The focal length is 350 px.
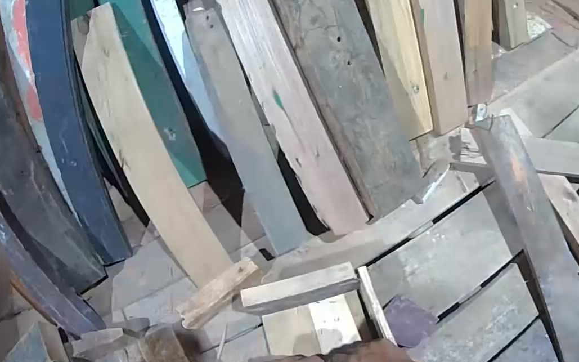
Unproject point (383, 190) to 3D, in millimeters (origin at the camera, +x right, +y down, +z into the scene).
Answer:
(198, 22, 712)

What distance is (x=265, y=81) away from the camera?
24.48 inches

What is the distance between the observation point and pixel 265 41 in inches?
24.10

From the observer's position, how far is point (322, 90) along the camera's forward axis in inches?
25.22

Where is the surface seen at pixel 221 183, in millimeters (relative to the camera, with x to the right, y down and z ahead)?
(-174, 9, 873)

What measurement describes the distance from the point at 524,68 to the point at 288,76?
81.5 cm

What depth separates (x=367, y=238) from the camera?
2.486 ft

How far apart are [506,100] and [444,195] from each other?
385 millimetres

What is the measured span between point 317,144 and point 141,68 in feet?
1.439

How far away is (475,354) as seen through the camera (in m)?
0.579

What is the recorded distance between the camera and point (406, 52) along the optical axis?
0.724 meters

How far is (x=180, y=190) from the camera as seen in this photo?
700mm

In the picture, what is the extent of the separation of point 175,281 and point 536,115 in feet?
3.609

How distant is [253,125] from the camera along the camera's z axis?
66.3 centimetres

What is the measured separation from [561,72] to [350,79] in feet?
2.652

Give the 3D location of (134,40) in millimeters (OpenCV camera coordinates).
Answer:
(-361, -280, 666)

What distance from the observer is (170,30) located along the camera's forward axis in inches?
25.80

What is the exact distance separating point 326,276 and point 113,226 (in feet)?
1.724
